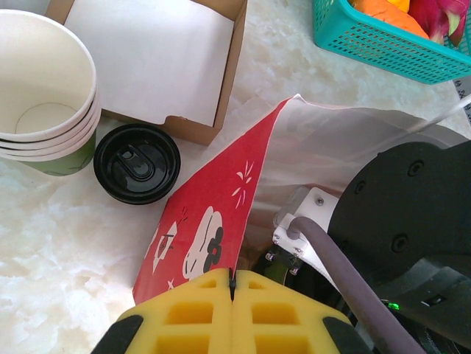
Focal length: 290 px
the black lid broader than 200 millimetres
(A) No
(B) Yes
(A) No
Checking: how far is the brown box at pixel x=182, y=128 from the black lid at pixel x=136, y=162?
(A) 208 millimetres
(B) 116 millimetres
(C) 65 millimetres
(C) 65 millimetres
